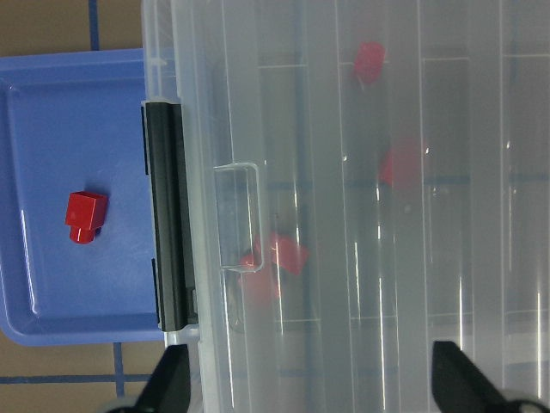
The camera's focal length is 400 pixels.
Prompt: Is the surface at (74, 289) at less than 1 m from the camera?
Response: Yes.

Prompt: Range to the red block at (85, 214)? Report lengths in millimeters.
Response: 455 mm.

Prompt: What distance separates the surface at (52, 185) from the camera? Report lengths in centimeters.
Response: 48.2 cm.

